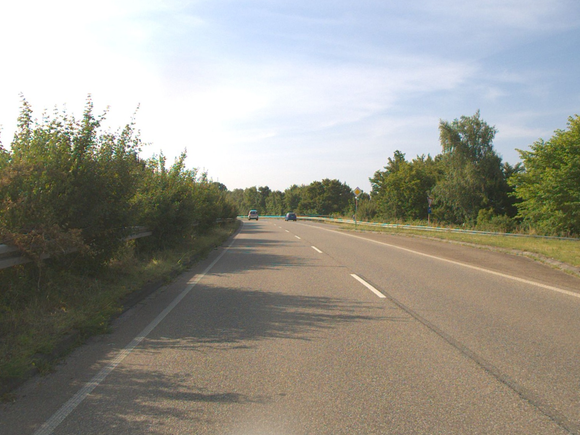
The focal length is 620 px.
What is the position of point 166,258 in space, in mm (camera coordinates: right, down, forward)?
(-3171, 1007, 15825)

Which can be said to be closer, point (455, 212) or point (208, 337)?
point (208, 337)

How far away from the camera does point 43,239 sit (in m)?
8.07

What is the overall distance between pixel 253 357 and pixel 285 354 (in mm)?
389

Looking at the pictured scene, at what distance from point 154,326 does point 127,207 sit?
182 inches

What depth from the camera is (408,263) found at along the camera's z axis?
58.2 ft

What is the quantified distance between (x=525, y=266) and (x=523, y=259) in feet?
8.42

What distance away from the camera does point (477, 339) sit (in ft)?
24.1

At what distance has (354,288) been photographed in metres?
12.1

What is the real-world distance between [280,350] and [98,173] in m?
4.65

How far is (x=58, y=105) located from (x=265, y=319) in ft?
16.3

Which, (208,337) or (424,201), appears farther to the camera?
(424,201)

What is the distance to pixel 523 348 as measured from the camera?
702 cm

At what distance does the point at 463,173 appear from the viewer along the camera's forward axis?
193 feet

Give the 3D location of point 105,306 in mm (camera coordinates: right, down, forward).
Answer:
(-2503, 1152, 8372)

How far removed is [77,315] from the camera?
767cm

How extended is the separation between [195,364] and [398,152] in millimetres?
73714

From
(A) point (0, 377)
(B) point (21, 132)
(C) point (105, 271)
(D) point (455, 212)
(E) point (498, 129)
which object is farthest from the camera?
(D) point (455, 212)

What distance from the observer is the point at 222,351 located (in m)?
6.67

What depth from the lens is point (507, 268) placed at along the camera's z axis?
16.5 m

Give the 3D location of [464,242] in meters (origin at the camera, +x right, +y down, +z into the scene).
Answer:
(8.16, 1.13, 28.93)

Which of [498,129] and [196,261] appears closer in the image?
[196,261]

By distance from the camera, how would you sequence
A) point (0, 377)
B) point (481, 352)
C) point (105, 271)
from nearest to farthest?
point (0, 377) → point (481, 352) → point (105, 271)
